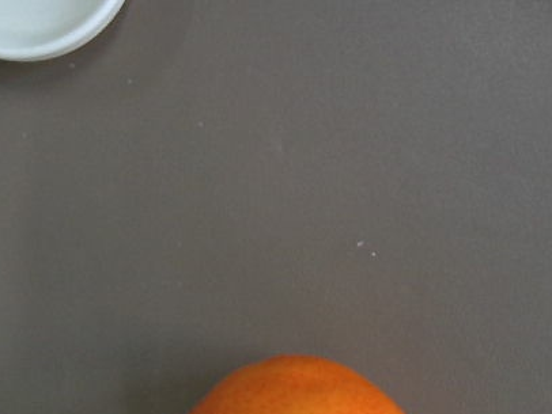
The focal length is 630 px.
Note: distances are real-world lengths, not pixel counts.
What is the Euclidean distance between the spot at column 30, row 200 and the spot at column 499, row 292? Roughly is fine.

About 15 centimetres.

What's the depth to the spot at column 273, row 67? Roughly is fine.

Maybe 19 centimetres.

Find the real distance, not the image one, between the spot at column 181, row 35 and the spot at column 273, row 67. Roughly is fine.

About 3 centimetres.

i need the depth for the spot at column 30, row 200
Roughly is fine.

20 centimetres, roughly.

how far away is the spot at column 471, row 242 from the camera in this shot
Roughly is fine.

Around 19 centimetres.

